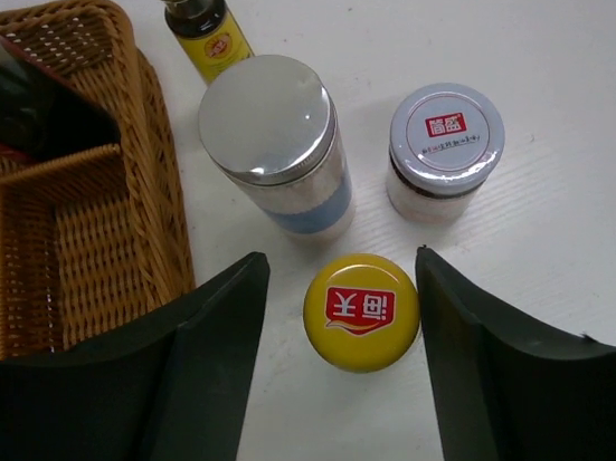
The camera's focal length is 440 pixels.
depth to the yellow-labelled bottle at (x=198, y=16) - 24.4 centimeters.
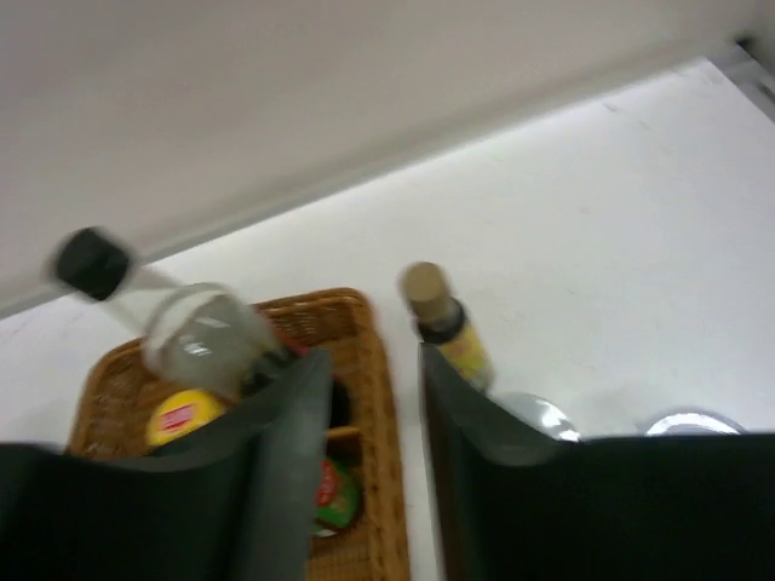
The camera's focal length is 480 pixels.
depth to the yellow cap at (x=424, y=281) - 27.9 centimeters.
